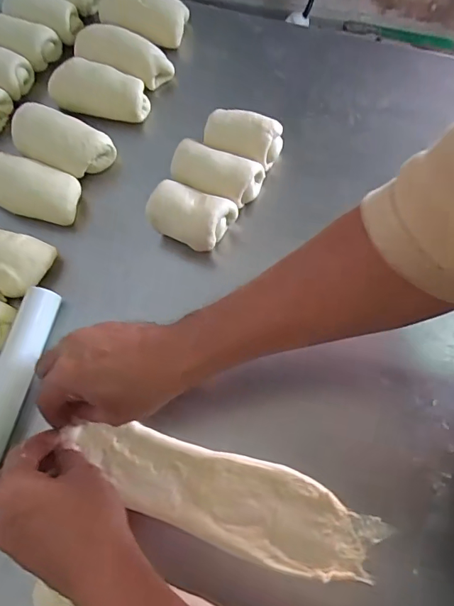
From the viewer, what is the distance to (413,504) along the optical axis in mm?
359

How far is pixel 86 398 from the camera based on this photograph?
32.7 cm

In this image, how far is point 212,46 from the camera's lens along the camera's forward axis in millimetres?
568

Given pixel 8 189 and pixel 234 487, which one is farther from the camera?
pixel 8 189

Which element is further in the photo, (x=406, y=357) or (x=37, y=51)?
(x=37, y=51)

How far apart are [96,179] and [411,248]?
375 mm

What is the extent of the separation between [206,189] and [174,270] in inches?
3.44

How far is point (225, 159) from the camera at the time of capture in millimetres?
444

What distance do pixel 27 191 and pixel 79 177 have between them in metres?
0.055

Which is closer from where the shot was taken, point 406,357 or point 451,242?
point 451,242

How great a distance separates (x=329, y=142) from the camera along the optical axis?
1.619 feet

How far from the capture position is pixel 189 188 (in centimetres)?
44.0

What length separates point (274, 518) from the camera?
0.357 m

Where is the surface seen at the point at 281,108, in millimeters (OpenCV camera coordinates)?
(62, -220, 519)

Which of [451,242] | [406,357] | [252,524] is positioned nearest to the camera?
[451,242]

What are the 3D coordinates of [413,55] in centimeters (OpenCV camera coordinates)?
(21.3, -28.2, 52.2)

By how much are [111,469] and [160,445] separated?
0.145 feet

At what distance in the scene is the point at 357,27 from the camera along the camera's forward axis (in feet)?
2.351

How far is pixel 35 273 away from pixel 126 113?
21.1cm

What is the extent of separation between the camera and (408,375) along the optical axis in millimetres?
402

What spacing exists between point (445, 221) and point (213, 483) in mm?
264

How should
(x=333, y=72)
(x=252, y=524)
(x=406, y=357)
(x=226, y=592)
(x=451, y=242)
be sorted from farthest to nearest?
(x=333, y=72) → (x=226, y=592) → (x=406, y=357) → (x=252, y=524) → (x=451, y=242)

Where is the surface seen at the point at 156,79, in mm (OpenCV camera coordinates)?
(-82, -259, 532)
